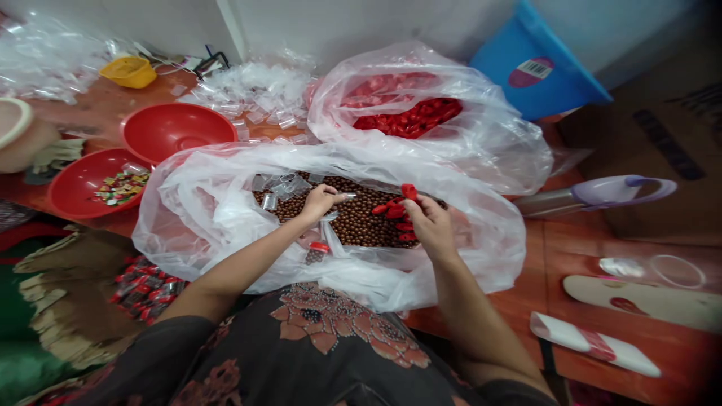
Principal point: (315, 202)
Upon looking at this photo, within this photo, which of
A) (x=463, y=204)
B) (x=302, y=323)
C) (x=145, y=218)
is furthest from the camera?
(x=145, y=218)

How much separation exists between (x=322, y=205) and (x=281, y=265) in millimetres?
183

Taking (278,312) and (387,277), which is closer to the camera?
(278,312)

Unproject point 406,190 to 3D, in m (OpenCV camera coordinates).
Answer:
(0.151, -0.027, 0.294)

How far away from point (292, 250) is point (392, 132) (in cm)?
49.0

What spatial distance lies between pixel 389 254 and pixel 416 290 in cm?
8.9

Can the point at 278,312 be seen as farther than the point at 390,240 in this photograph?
No

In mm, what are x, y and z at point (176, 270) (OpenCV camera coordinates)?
(-252, 160, 320)

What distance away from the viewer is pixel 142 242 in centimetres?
33.3

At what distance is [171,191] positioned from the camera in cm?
38.4

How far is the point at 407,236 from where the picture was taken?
0.365 metres

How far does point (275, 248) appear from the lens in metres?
0.307

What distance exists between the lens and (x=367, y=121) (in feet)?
1.585

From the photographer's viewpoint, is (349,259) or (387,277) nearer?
(387,277)

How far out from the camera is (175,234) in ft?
1.209

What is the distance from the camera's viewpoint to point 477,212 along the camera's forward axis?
30.4cm

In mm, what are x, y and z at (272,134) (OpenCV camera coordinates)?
(-139, -291, 568)

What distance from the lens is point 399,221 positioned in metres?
0.381

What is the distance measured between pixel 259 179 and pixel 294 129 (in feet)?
0.846

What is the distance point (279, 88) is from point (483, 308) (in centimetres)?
82.8

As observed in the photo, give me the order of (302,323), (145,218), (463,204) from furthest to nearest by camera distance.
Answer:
(145,218) > (463,204) > (302,323)

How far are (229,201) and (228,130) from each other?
0.311 m

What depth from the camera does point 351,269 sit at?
33.3 centimetres
